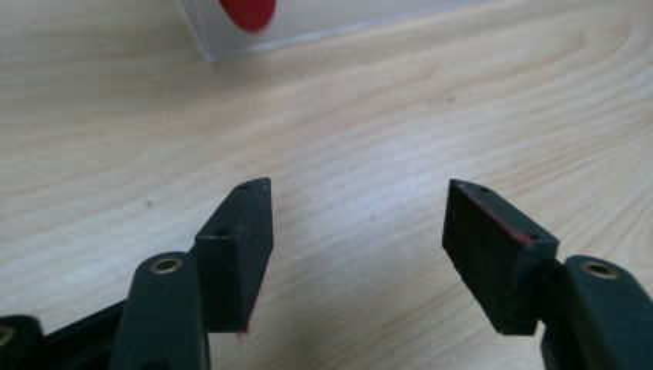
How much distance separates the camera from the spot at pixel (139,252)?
Its depth is about 0.138m.
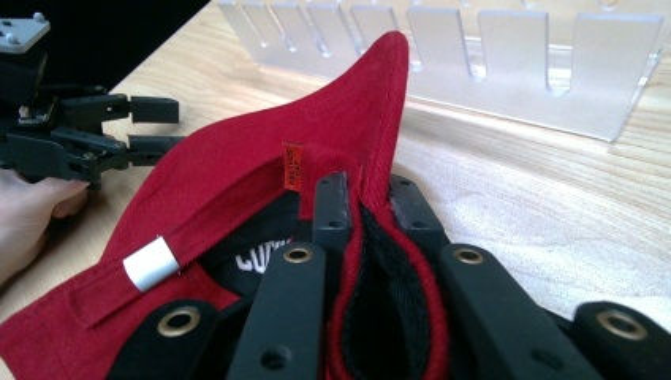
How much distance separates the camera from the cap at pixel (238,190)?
Its depth is about 0.193m.
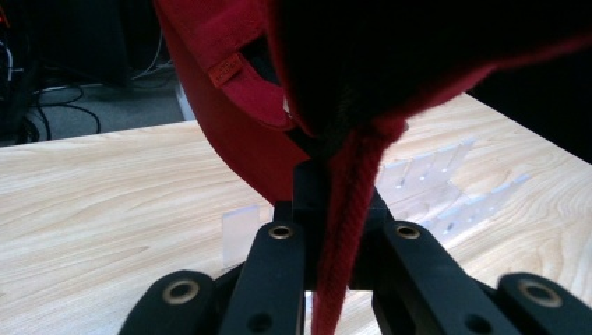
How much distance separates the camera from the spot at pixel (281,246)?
Its depth is about 0.069m.
